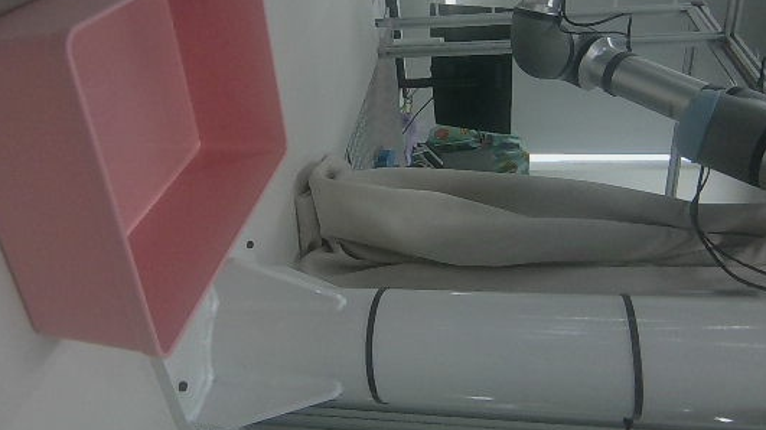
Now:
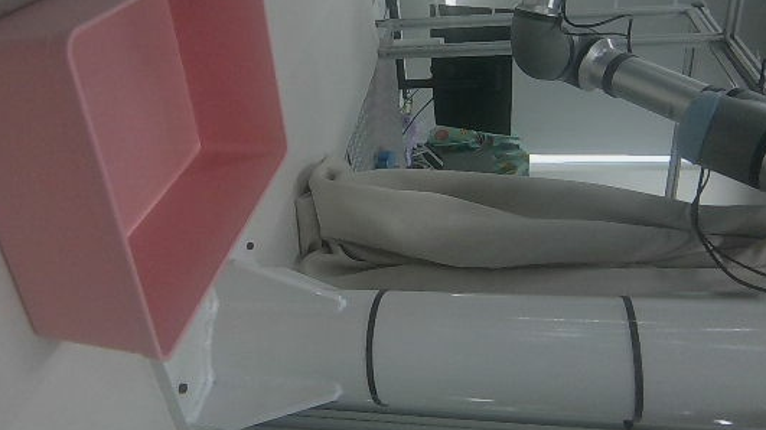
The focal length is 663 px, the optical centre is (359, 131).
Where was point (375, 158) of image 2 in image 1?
[375, 157]
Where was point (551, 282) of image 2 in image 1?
[551, 280]
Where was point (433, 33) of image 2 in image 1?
[433, 33]
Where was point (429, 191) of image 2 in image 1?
[429, 189]
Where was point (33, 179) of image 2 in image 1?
[33, 177]
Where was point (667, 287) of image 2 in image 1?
[667, 286]
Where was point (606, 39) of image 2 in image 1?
[606, 38]
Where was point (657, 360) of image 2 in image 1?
[657, 357]
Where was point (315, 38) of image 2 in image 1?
[314, 37]
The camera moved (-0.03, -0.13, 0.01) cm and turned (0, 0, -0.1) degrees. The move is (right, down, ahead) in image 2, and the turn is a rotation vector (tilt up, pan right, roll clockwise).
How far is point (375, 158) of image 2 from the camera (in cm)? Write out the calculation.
In image 1: (375, 157)
Lens distortion: small
Without the rotation = (375, 157) rotated by (0, 0, 0.1) degrees = (375, 157)
Parallax in y = 157 − 158 = -1 px, too small to triangulate
Depth ≈ 182.7 cm
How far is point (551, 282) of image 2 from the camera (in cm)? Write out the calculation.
In image 1: (551, 280)
Lens distortion: small
Without the rotation = (551, 280) rotated by (0, 0, 0.1) degrees = (551, 280)
Parallax in y = 280 − 282 = -2 px, too small to triangulate
Depth ≈ 104.7 cm
